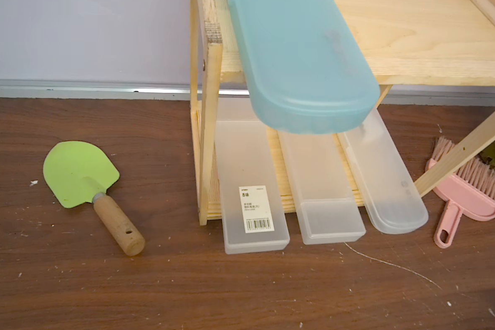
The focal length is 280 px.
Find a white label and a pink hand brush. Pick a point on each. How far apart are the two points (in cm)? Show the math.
White label: at (254, 199), depth ≈ 32.3 cm
Pink hand brush: at (474, 189), depth ≈ 44.1 cm
Gap across the image ≈ 35.0 cm
Depth gap = 44.1 - 32.3 = 11.8 cm
Distance = sqrt(gap across the image^2 + depth gap^2) = sqrt(35.0^2 + 11.8^2) = 36.9 cm
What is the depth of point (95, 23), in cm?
38.6
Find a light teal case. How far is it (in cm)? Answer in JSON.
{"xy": [315, 91], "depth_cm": 15.0}
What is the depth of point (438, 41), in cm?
22.6
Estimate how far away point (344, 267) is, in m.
0.35
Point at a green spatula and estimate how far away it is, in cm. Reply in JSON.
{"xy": [82, 173], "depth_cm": 35.4}
